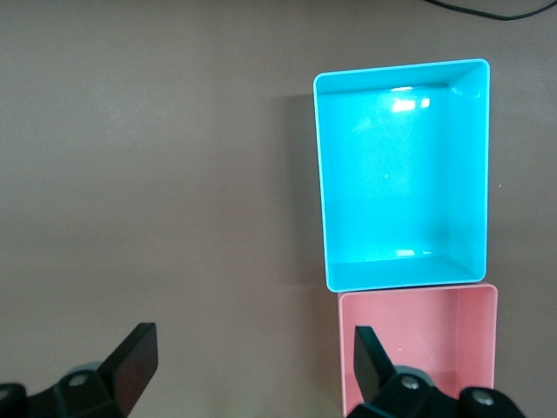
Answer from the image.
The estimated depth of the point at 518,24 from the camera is 53.6 cm.
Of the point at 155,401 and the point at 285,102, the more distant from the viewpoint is the point at 155,401.
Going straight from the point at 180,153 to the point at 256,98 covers 16.1 cm.
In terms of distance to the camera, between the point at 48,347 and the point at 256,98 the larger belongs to the point at 48,347.
